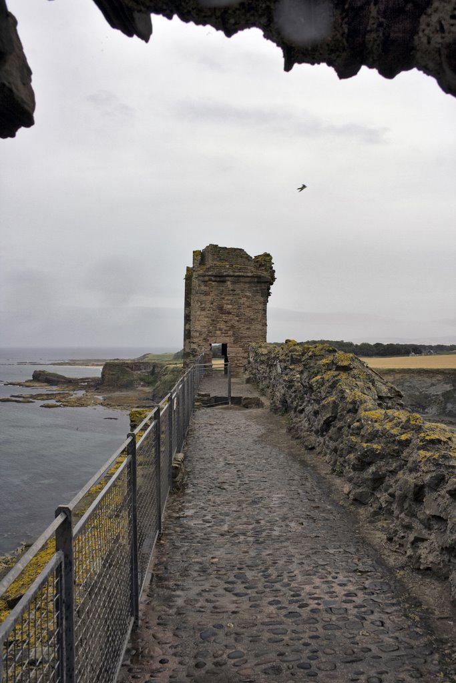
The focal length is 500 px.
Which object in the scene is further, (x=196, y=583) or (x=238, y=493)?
(x=238, y=493)

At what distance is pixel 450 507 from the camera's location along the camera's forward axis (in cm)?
467

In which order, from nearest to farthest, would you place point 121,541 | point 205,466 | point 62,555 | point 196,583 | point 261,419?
point 62,555 < point 121,541 < point 196,583 < point 205,466 < point 261,419

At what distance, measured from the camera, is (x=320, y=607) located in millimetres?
4301

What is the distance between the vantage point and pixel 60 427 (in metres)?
41.2

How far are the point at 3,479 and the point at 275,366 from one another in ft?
55.5

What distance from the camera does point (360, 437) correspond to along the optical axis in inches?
282

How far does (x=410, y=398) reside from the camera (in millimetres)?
19922

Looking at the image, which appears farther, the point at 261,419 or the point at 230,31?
the point at 261,419

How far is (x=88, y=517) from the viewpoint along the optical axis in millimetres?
2695

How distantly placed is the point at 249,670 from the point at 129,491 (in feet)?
5.07

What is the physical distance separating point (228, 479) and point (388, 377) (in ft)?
48.9

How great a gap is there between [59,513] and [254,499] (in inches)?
207

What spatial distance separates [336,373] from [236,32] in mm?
6119

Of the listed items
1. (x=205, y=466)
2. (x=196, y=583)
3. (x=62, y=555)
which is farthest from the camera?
(x=205, y=466)

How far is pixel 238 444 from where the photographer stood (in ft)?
35.6

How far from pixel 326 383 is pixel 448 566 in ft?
16.7

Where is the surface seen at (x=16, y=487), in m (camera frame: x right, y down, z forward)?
(-10.12, 6.97, 23.81)

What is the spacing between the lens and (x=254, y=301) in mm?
26375

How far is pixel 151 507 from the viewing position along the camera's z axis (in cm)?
539

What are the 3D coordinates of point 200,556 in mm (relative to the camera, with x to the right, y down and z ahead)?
(-296, 2330, 5391)

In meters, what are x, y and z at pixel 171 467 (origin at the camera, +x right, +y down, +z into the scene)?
(-0.90, 2.00, 7.87)

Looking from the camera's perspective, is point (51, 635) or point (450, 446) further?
point (450, 446)
